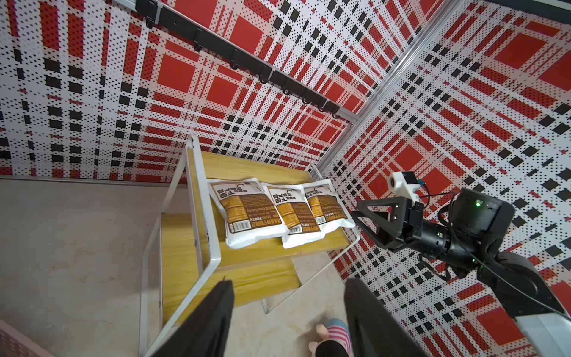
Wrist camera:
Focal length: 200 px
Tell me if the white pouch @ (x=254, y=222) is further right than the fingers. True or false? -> False
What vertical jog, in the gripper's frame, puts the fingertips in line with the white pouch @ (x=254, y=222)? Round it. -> Down: 8cm
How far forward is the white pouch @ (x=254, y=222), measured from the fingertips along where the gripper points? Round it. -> Approx. 15cm
